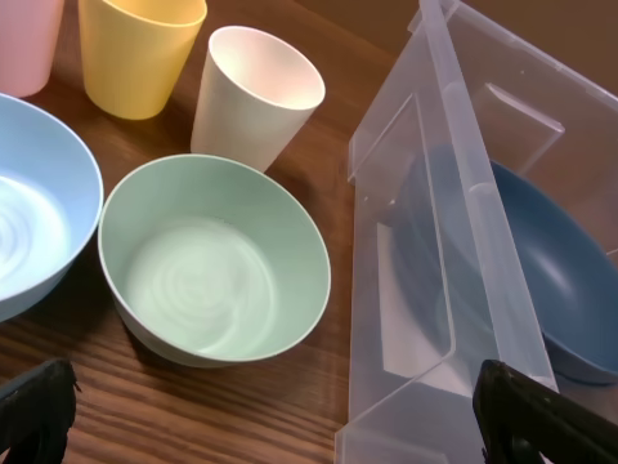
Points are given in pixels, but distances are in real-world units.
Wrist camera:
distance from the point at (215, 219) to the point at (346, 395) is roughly 13.0 centimetres
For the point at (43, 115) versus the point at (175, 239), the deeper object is the point at (175, 239).
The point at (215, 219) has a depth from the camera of 26.0 centimetres.
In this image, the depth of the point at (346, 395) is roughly 24.0 centimetres.
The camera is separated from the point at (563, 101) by 37.3 centimetres.
